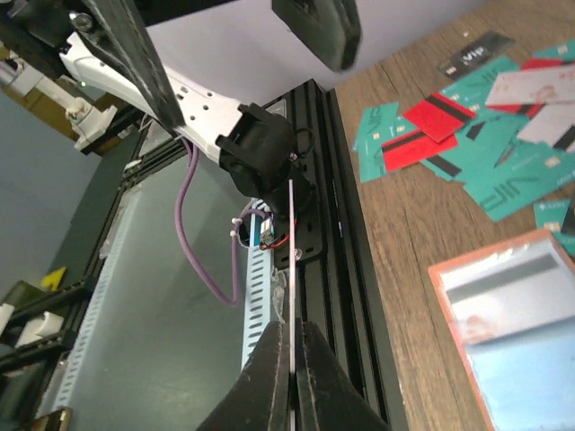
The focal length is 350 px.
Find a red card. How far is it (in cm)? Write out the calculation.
Location: (436, 116)
Endpoints: (420, 130), (455, 102)
Size in pixels = √((455 − 420)² + (130 − 102)²) = 45 px
Actual size ≈ 5.5 cm
Distance = focal length × actual size / size in pixels = 350 × 5.5 / 45 = 42.8 cm
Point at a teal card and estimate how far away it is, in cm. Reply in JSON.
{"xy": [540, 170], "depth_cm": 33.2}
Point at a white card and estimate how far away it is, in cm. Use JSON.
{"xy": [552, 84], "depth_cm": 37.6}
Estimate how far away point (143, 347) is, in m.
0.505
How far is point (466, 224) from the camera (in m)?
0.345
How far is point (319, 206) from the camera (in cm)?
46.0
